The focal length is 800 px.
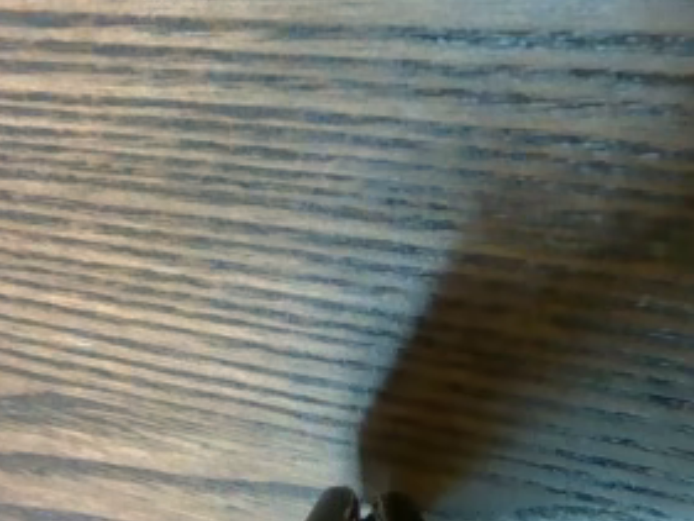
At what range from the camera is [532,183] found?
2.85 inches

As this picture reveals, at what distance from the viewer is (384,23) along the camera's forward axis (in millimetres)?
70

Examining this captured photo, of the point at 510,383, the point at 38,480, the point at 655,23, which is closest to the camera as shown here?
the point at 655,23

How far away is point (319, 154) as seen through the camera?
8.0 cm

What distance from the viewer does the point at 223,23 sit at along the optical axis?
0.077 meters

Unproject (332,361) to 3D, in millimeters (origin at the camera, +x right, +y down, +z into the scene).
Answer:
(-2, 12, 93)

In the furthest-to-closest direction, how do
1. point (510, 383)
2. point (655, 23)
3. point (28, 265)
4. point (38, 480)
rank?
point (38, 480), point (28, 265), point (510, 383), point (655, 23)

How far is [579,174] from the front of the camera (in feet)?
0.230

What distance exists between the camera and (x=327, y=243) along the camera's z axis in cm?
8.5

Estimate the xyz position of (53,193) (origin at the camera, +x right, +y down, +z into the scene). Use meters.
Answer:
(-0.035, -0.008, 0.097)

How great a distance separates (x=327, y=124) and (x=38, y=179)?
40 mm

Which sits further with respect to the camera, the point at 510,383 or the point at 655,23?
the point at 510,383

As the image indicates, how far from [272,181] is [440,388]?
0.029m

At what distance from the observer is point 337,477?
102mm

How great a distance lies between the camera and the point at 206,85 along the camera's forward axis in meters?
0.081

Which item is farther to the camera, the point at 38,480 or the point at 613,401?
the point at 38,480

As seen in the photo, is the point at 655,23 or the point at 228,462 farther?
the point at 228,462

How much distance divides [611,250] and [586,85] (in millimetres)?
16

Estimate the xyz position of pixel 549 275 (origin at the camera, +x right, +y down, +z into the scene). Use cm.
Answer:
(1.9, 0.1, 7.6)

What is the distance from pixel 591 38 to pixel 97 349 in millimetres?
75

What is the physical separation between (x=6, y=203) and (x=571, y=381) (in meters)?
0.072

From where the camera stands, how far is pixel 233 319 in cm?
9.6
